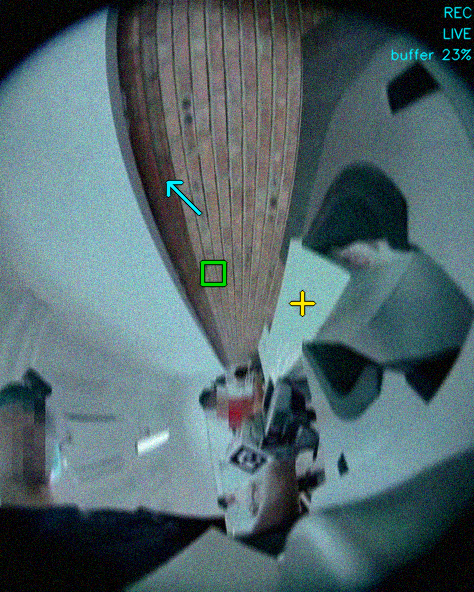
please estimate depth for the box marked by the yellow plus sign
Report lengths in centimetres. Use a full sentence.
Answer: Measured from the camera, the box marked by the yellow plus sign is 10.1 cm away.
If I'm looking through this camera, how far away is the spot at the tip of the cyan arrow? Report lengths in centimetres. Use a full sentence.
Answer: The range from the camera to the spot at the tip of the cyan arrow is 47.4 cm.
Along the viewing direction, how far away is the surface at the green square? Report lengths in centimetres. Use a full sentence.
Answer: Along the camera's viewing axis, the surface at the green square is 94.5 cm out.
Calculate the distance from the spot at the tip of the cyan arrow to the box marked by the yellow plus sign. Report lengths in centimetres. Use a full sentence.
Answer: The vector from the spot at the tip of the cyan arrow to the box marked by the yellow plus sign has a length of 71.3 cm.
